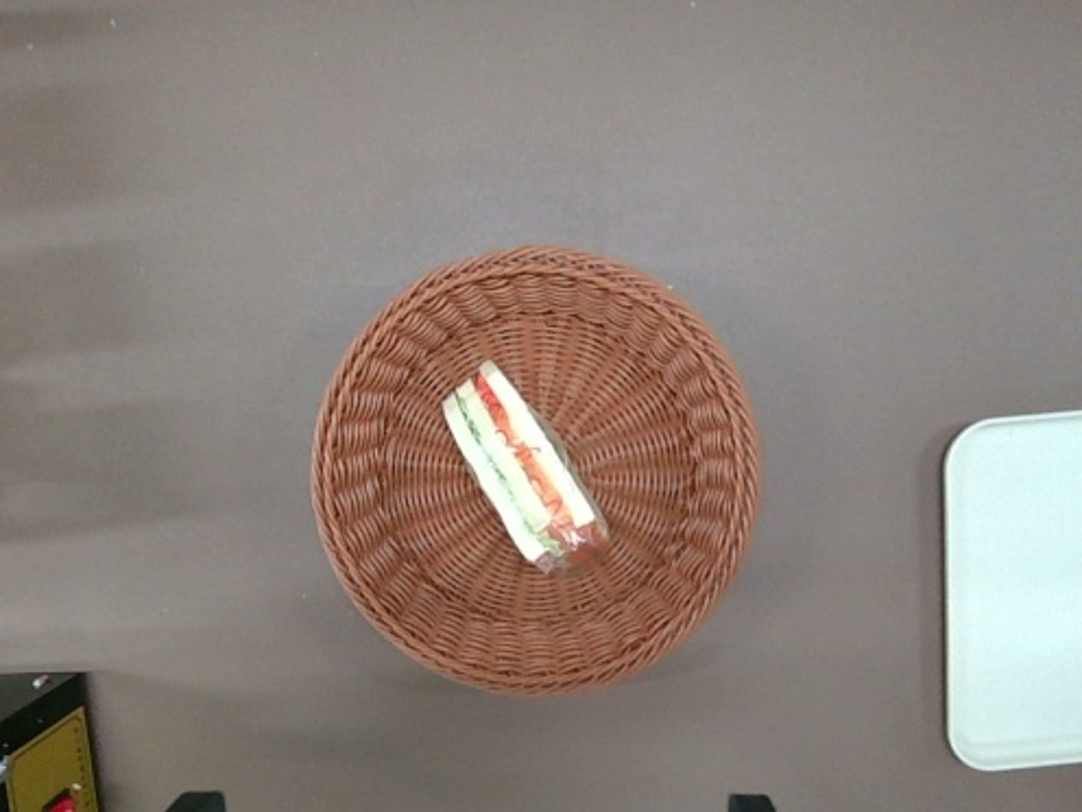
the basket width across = 0.294 meters
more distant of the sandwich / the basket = The basket
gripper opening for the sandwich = 0.049 meters
